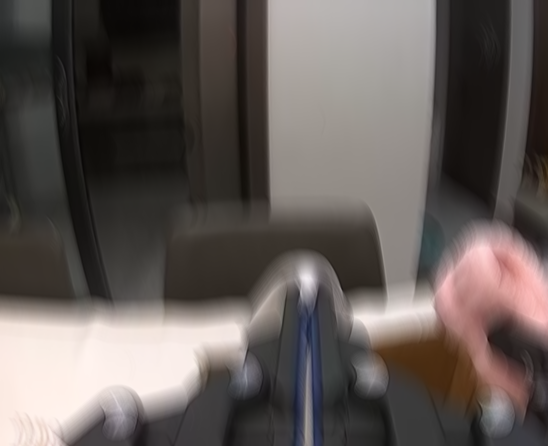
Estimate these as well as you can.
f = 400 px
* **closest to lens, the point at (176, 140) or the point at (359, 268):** The point at (359, 268).
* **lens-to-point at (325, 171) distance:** 1.39 m.
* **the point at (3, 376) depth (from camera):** 0.44 m.
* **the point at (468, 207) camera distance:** 2.87 m.
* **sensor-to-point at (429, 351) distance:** 0.33 m.
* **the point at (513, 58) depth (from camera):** 2.19 m.
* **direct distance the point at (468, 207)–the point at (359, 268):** 2.58 m.
